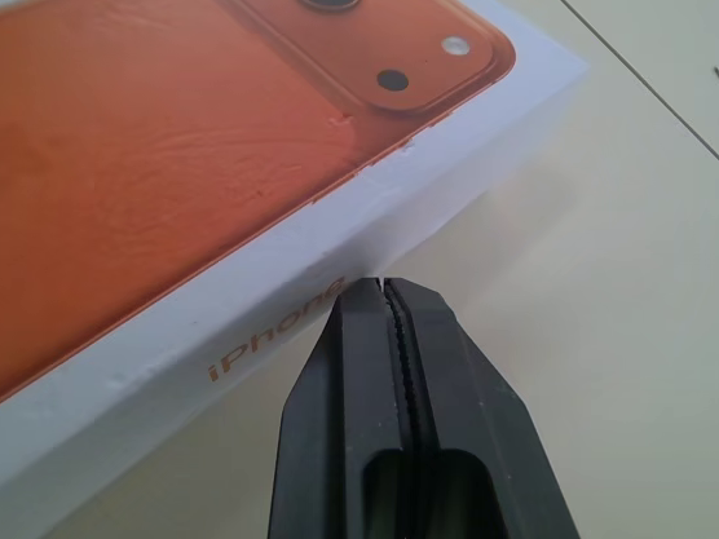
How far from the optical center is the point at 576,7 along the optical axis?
223 millimetres

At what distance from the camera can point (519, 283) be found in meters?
0.15

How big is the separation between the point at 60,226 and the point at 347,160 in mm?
51

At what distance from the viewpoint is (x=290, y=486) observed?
0.06m

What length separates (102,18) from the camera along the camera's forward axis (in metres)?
0.11

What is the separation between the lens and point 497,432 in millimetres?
62

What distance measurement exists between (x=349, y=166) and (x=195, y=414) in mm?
54

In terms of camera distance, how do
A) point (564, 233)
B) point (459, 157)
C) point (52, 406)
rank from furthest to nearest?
1. point (564, 233)
2. point (459, 157)
3. point (52, 406)

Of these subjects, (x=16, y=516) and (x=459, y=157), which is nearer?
(x=16, y=516)

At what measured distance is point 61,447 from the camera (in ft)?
0.22

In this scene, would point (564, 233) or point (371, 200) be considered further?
point (564, 233)

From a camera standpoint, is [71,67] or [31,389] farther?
[71,67]

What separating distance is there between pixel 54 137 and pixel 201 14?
0.156 feet

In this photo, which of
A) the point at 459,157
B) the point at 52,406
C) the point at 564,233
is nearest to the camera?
the point at 52,406

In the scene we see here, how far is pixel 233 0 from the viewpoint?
120 mm

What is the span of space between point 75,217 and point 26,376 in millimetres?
28

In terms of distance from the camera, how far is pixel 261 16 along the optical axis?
0.12 metres

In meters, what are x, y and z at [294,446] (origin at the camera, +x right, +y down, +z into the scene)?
(-0.008, 0.022, 0.063)

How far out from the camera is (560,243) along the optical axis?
160mm

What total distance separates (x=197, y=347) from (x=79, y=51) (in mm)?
72

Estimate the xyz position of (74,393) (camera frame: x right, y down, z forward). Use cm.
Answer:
(-4.0, 1.7, 6.9)

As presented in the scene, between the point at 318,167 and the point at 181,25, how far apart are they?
54 mm

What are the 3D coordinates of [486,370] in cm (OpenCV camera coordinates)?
(1.7, 1.4, 7.1)
